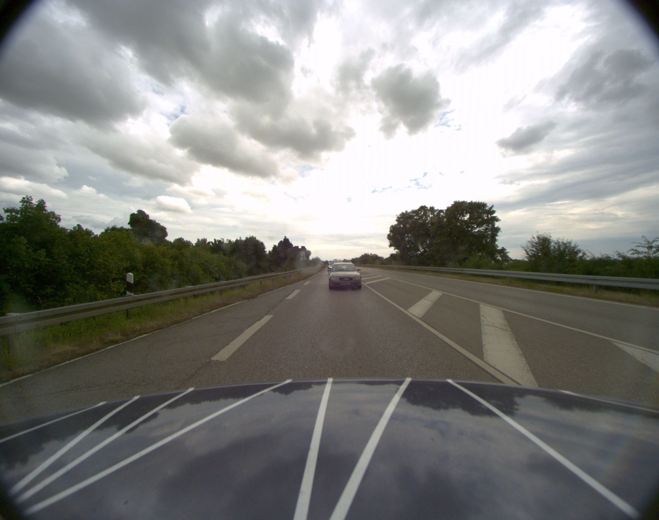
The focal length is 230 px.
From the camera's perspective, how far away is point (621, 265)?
9.48 metres

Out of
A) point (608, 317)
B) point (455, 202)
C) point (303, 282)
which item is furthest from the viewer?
point (455, 202)

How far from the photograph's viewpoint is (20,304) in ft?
34.7

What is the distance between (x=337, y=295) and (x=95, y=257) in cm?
1378

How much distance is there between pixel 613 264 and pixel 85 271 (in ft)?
86.9

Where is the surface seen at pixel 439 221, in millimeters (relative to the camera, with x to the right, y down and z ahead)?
(13465, -5114, 28642)

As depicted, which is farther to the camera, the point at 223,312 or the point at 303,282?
the point at 303,282

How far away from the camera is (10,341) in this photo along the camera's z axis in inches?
149

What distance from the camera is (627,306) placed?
23.2 feet

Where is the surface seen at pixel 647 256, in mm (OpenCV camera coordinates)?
(12974, -250, 9480)

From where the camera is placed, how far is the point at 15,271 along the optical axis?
34.7ft

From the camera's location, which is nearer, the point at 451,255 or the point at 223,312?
the point at 223,312

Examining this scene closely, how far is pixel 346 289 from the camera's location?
1294 cm

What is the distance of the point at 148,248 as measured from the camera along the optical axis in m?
17.0

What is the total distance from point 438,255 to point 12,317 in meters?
32.2

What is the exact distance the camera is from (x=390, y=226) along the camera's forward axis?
37.6 meters

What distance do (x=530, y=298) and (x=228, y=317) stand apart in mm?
10996

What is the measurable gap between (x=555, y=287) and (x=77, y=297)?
80.1ft

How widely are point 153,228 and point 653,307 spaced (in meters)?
32.1

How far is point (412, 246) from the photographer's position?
36.8m

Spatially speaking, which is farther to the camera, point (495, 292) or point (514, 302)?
point (495, 292)

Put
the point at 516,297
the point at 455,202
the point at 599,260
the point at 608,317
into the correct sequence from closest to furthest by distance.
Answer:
the point at 608,317 < the point at 516,297 < the point at 599,260 < the point at 455,202

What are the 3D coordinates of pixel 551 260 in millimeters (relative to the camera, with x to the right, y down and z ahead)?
(11451, -101, 11982)
